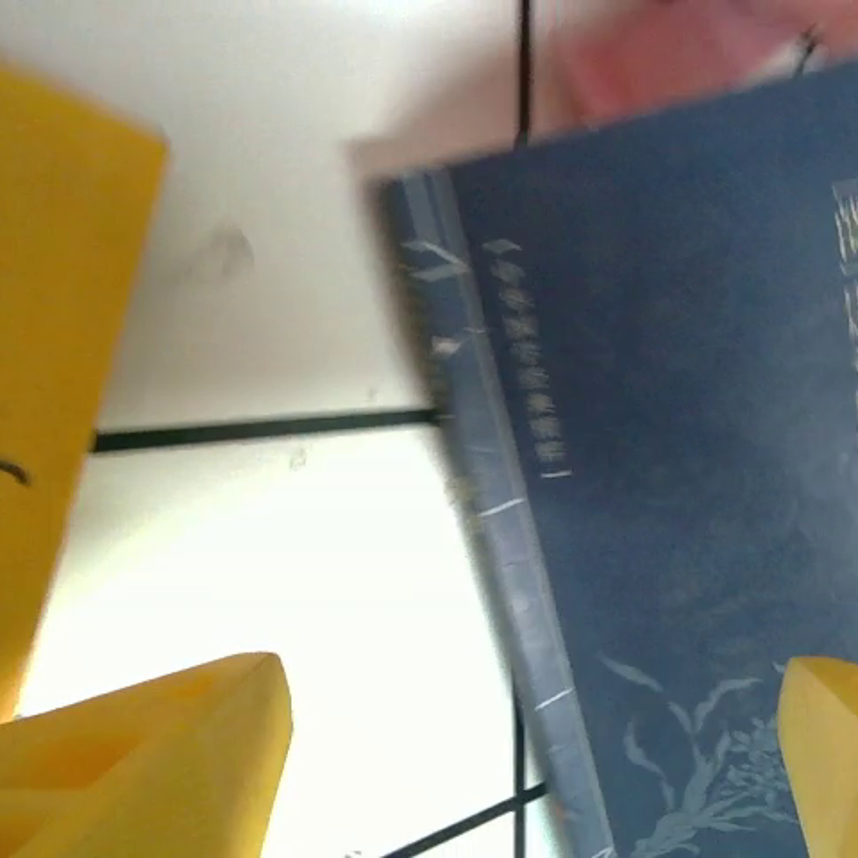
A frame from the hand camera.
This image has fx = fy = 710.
If the yellow book at (56, 177) is struck on the side facing away from the dark blue book at (760, 340), which way does it get knocked from the camera's view, left or right?
Right.
Which direction, as seen by the camera, would carry the dark blue book at (760, 340) toward the yellow book at (56, 177) rather than away from it: right or left?
Left.
Which side edge of the frame is the pink fabric at (667, 52) closest to: left or right?
Right.
Turned upside down by a half turn, would the image show the pink fabric at (667, 52) in its right half?
No.
